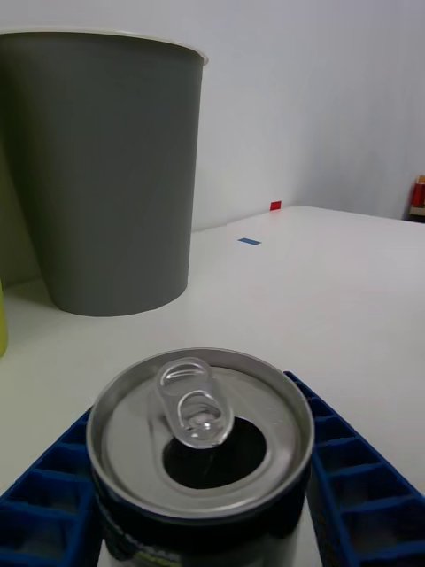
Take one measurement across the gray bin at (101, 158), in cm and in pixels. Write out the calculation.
Real size ≈ 22.6 cm
Edge pixels: (102, 34), (102, 314)
Apparent size = 314 − 34 = 280 px
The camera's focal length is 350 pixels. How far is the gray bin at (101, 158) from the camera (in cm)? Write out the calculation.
Distance = focal length × real size / apparent size = 350 × 22.6 / 280 = 28.3 cm
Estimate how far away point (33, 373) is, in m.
0.259
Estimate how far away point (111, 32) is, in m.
0.232
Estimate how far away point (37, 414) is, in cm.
22.1
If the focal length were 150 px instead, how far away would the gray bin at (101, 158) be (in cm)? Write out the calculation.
Distance = focal length × real size / apparent size = 150 × 22.6 / 280 = 12.1 cm
